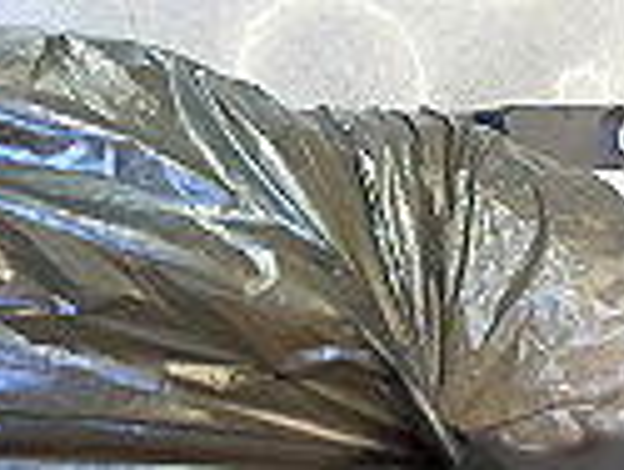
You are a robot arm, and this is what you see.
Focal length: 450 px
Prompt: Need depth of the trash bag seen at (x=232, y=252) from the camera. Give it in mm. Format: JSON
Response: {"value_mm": 124}

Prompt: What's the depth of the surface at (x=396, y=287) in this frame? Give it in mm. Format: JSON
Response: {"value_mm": 123}

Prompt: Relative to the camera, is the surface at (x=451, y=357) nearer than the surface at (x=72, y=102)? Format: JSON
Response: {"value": true}

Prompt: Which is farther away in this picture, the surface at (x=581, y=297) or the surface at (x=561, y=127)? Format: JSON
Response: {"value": "surface at (x=561, y=127)"}

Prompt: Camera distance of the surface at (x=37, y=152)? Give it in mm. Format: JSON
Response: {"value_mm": 143}

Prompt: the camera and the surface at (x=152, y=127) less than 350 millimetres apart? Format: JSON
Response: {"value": true}

